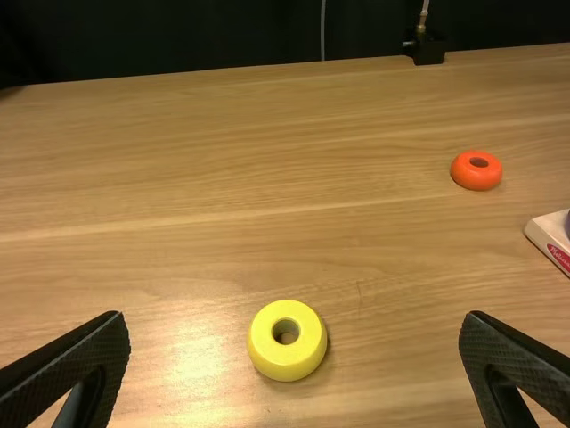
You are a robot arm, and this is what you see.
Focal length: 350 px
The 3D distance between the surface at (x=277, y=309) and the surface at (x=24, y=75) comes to 636 mm.
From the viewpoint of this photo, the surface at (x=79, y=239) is 297 mm away.
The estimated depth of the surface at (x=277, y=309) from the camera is 217 mm.
